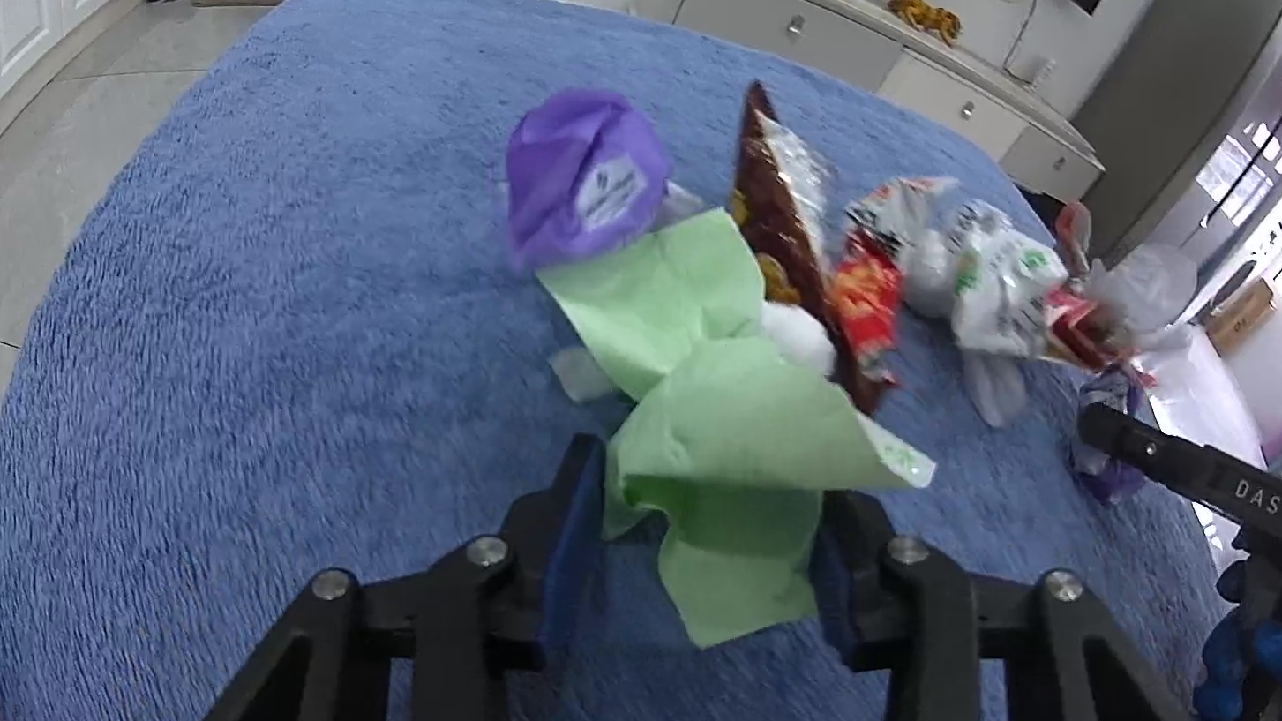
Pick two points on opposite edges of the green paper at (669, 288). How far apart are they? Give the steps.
Physical size ≈ 4.7 cm
Opposite edges: (582, 340), (747, 244)
Size in pixels = √((747 - 582)² + (340 - 244)²) = 191 px
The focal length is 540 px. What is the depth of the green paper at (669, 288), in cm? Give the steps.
Depth = focal length × physical size / size in pixels = 540 × 4.7 / 191 = 13.3 cm
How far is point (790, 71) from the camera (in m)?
0.385
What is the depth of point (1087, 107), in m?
1.782
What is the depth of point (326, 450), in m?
0.117
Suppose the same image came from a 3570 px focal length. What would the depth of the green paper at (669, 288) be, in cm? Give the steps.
Depth = focal length × physical size / size in pixels = 3570 × 4.7 / 191 = 87.8 cm
